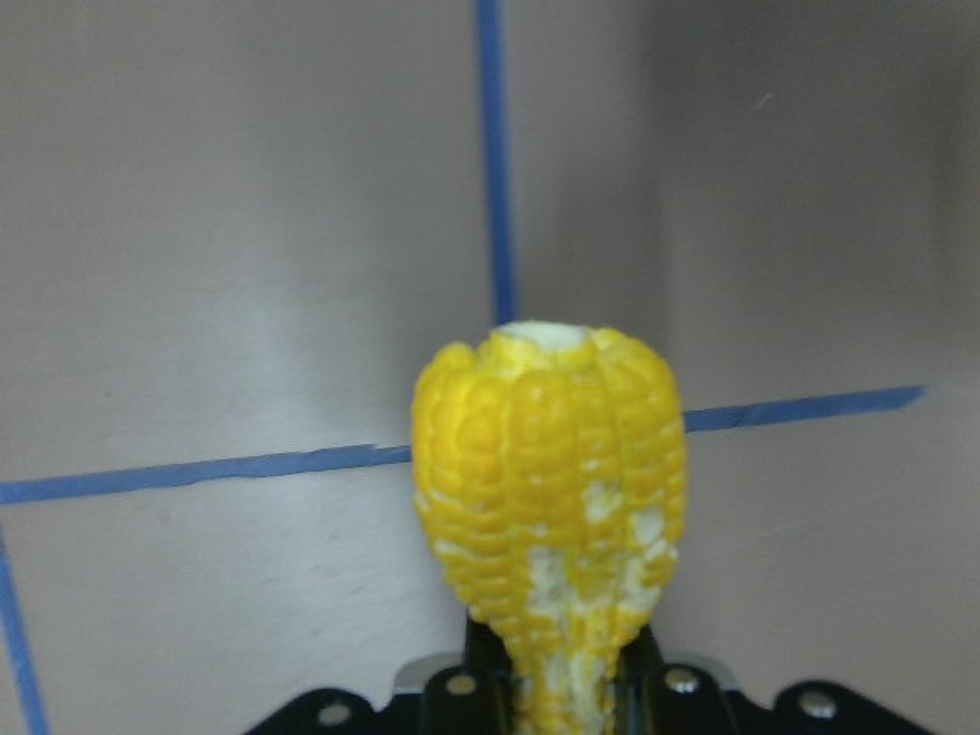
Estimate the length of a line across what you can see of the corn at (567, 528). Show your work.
Actual span ≈ 5.2 cm
Endpoints: (424, 528), (682, 528)
Span in pixels = 682 - 424 = 258 px
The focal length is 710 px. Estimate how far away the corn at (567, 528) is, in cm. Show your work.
Depth = focal length · actual span / span in pixels = 710 · 5.2 / 258 = 14.3 cm
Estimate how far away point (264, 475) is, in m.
0.34
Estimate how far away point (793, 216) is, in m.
0.33
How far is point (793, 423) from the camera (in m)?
0.35
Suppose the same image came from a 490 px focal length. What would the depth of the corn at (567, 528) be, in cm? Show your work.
Depth = focal length · actual span / span in pixels = 490 · 5.2 / 258 = 9.9 cm
